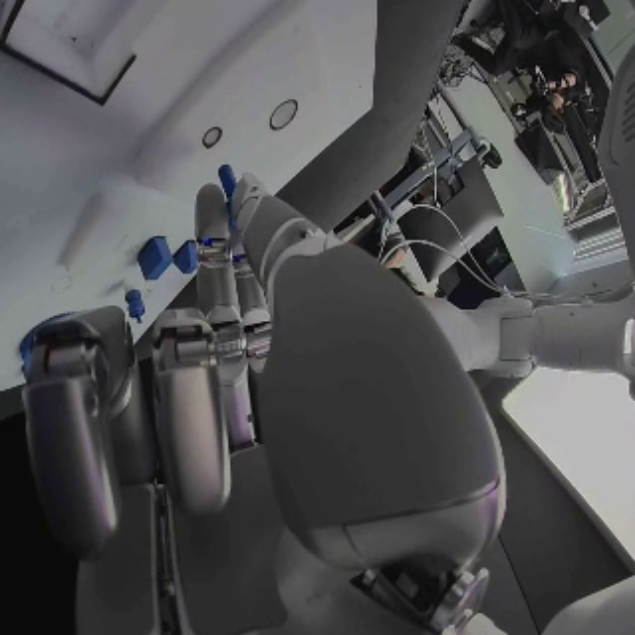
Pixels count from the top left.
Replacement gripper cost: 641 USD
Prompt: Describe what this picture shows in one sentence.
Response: A grey robotic hand reaches over a white surface with several small blue objects on it, with a cluttered room in the background.

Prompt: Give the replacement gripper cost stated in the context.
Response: The replacement gripper costs 641 USD.

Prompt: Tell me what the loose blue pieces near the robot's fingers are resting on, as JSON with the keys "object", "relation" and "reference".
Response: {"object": "blue pieces", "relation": "on", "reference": "white surface"}

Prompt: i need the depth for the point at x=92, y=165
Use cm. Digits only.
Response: 8.6

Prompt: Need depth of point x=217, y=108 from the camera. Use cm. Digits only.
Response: 11.2

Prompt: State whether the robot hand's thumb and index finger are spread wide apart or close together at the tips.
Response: Close together

